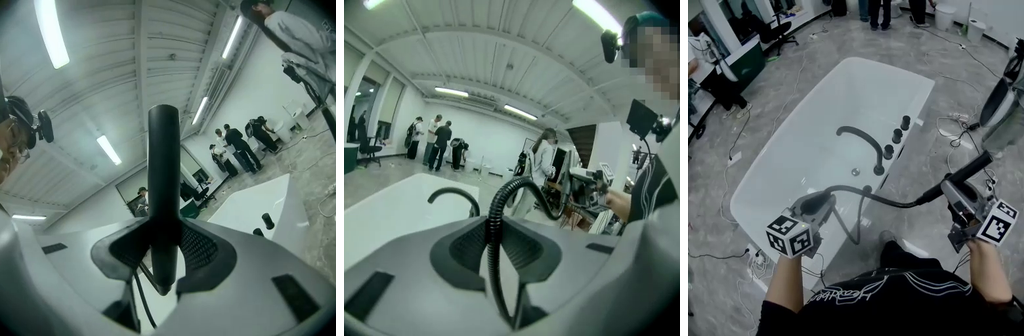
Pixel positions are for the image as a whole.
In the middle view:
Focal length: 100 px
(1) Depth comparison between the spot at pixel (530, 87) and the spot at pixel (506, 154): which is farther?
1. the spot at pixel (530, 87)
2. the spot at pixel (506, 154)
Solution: 2
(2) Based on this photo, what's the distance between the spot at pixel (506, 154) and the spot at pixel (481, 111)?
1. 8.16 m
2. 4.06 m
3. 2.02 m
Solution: 3
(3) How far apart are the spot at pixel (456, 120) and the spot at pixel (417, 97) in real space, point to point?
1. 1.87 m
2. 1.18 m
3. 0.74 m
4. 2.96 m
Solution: 1
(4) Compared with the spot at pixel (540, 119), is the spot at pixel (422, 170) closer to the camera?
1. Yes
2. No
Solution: 1
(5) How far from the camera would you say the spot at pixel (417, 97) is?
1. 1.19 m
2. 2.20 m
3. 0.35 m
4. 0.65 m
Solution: 2
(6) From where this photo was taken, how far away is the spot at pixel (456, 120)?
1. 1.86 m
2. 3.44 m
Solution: 2
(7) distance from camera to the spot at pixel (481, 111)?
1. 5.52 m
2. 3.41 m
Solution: 2
